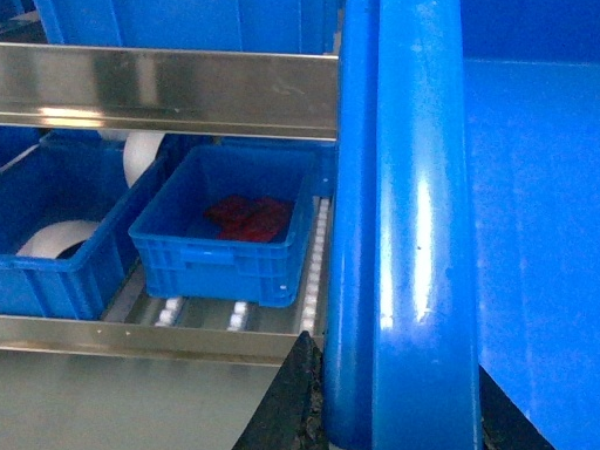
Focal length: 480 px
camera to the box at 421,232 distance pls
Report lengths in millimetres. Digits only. 76
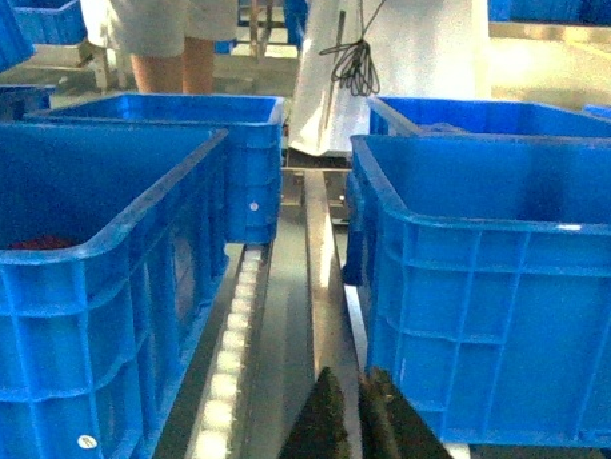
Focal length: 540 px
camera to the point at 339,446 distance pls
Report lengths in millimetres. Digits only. 75
